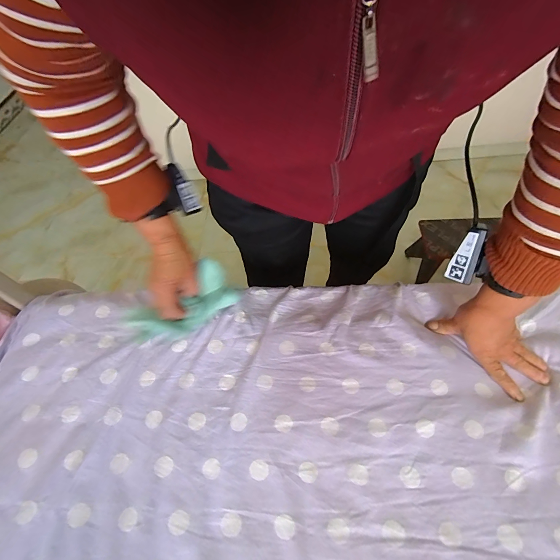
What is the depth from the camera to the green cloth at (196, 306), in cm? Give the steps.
Edge pixels: (137, 336), (226, 276)
True size across the line of sight ≈ 15.8 cm
Apparent size = √((226 - 137)² + (336 - 276)²) = 107 px
Focal length ≈ 290 px
Distance from the camera = focal length · true size / apparent size = 290 · 15.8 / 107 = 42.8 cm
